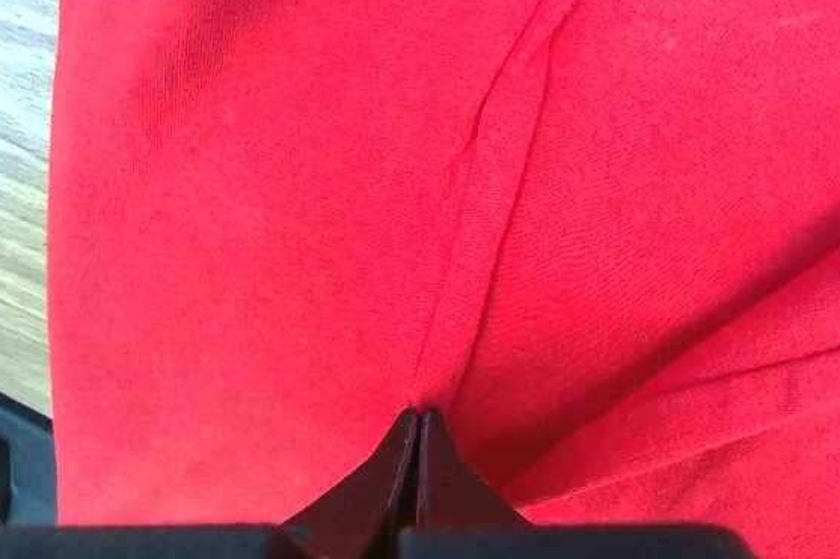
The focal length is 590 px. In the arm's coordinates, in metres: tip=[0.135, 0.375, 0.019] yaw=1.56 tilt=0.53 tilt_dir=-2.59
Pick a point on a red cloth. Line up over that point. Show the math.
Red cloth: at (602, 220)
Where the gripper would land: (420, 423)
Offset right in the image: about 0.039 m
Offset up in the image: about 0.054 m
Image right, in the arm's axes = (cos(yaw), sin(yaw)) = (cos(1.56), sin(1.56)) = (0.011, 1.000)
Image up, in the arm's axes = (-sin(yaw), cos(yaw)) = (-1.000, 0.011)
Move = offset right * image right + offset up * image up = 0.039 * (0.011, 1.000) + 0.054 * (-1.000, 0.011) = (-0.054, 0.040) m
Target = tip + move = (0.135, 0.375) + (-0.054, 0.040) = (0.081, 0.415) m
Length of the move = sqrt((-0.054)^2 + 0.040^2) = 0.067 m
Lined up already (within 0.02 m)? 0.067 >= 0.02, so no
